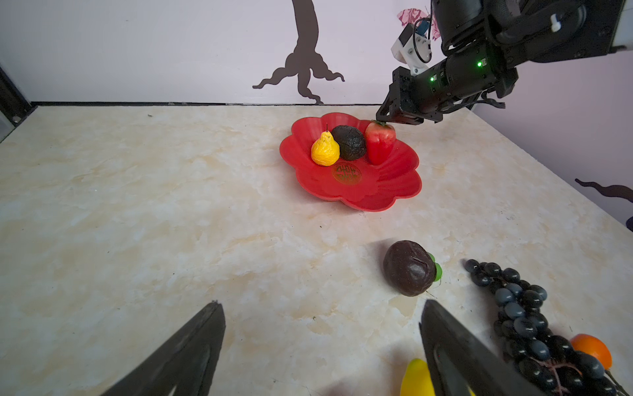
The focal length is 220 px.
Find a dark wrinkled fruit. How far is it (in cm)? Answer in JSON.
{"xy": [409, 270], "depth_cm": 26.0}
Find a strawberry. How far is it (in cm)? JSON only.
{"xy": [379, 132], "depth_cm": 42.4}
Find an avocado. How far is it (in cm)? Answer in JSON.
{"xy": [348, 136], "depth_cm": 42.4}
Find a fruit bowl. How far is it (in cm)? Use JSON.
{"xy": [368, 186], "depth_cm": 41.4}
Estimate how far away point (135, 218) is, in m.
0.302
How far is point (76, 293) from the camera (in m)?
0.236
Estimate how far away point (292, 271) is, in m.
0.289
